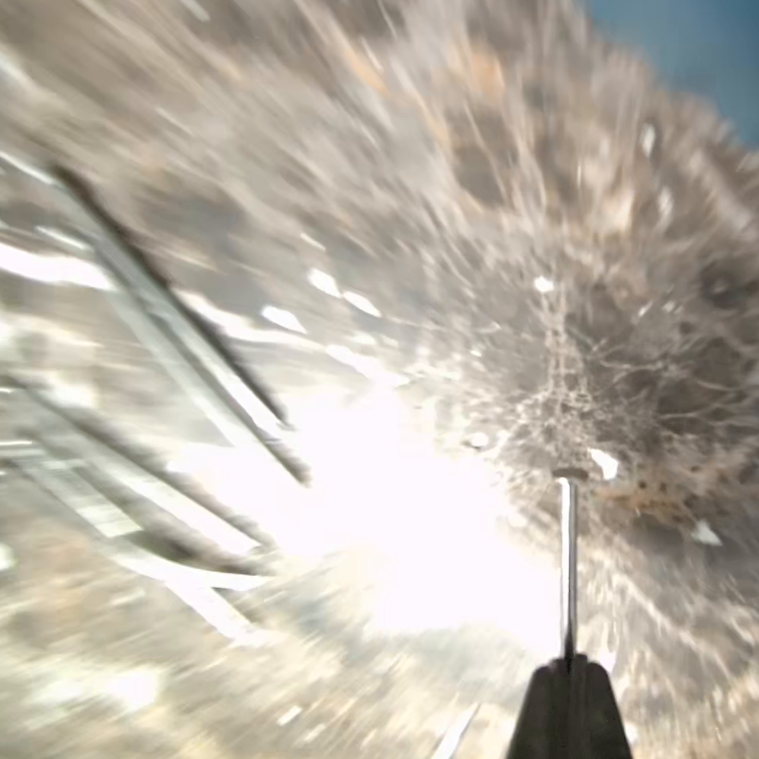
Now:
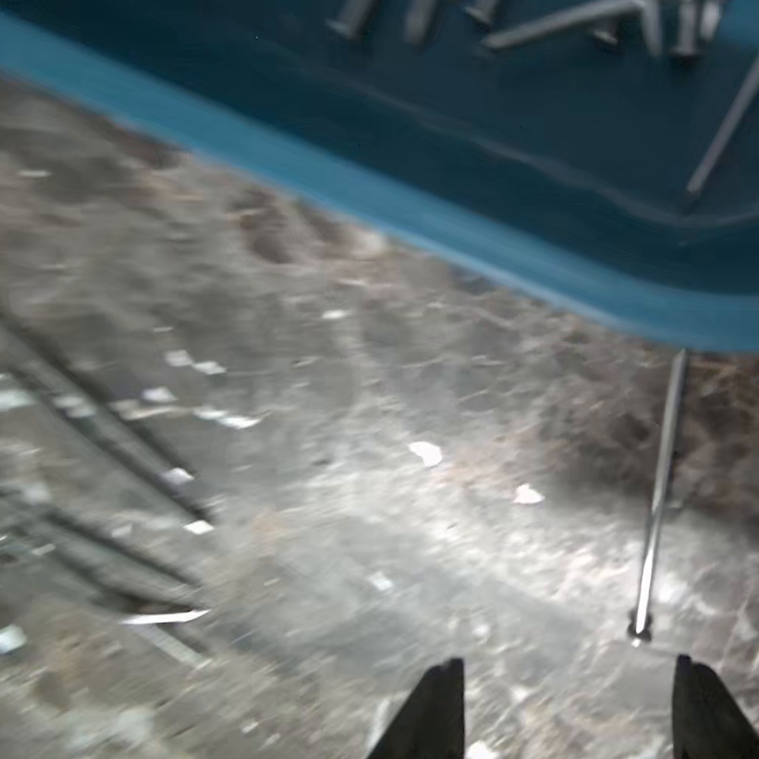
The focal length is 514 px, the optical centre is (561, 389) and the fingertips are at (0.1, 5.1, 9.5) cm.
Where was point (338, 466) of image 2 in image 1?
[492, 454]
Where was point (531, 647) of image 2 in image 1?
[654, 685]
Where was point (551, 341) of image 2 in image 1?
out of view
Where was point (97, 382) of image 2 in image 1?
[201, 283]
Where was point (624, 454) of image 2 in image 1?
out of view
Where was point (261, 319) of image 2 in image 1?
[448, 265]
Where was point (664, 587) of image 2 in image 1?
out of view
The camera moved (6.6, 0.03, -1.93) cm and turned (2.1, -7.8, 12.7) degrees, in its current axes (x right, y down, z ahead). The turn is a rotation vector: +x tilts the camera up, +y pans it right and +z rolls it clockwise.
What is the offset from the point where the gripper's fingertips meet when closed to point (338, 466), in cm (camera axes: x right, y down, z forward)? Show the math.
In image 1: (492, 454)
Lens distortion: small
Corrected for the turn = (492, 454) rotated by (-2.1, 7.8, -12.7) degrees = (580, 478)
Disparity in x = 580 - 338 = 242 px
Pixels from centre = 580 - 561 = 19 px
Depth = (focal length · move right - pixels from centre · move ahead) / disparity = (514 · 6.6 - 19 · (-1.93)) / 242 = (3392.4 - (-36.67)) / 242 = 3429.07 / 242 = 14.2 cm
Right of the camera = (x - centre x) · depth / focal length = (338 - 561) · 14.2 / 514 = -6.2 cm
Down from the camera = (y - centre y) · depth / focal length = (466 - 389) · 14.2 / 514 = 2.1 cm
From the fingertips = (right, down, depth) - fingertips = (-6.2, 2.1, 14.2) - (0.1, 5.1, 9.5) = (-6.3, -3.0, 4.7) cm
Between the fingers? no
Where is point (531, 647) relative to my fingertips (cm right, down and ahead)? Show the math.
In image 1: (654, 685)
Lens distortion: small
Corrected for the turn = (654, 685) rotated by (-2.1, 7.8, -12.7) degrees = (801, 687)
Disparity in x = 801 - 531 = 270 px
Pixels from centre = 801 - 561 = 240 px
Depth = (focal length · move right - pixels from centre · move ahead) / disparity = (514 · 6.6 - 240 · (-1.93)) / 270 = (3392.4 - (-463.2)) / 270 = 3855.6 / 270 = 14.3 cm
Right of the camera ≈ -0.8 cm
Down from the camera ≈ 6.7 cm
From the fingertips = (right, down, depth) - fingertips = (-0.8, 6.7, 14.3) - (0.1, 5.1, 9.5) = (-0.9, 1.6, 4.8) cm
Between the fingers? no
